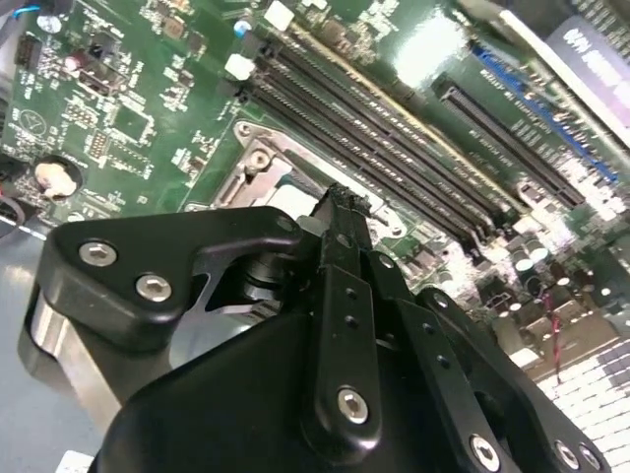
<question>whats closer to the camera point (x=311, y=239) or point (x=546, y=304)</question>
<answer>point (x=311, y=239)</answer>
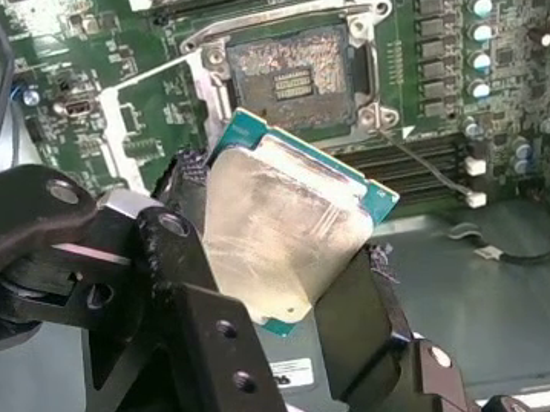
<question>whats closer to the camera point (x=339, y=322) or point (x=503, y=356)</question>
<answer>point (x=339, y=322)</answer>
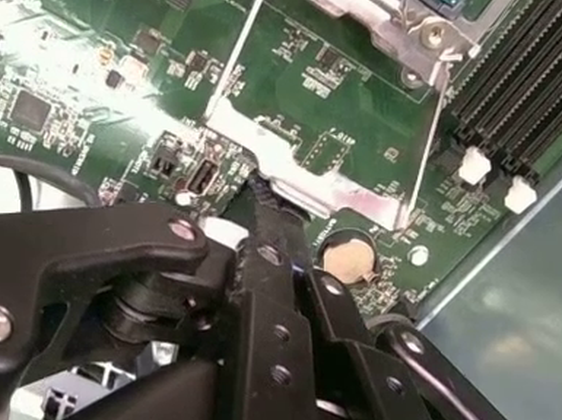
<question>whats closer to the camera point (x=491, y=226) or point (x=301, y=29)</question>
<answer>point (x=301, y=29)</answer>
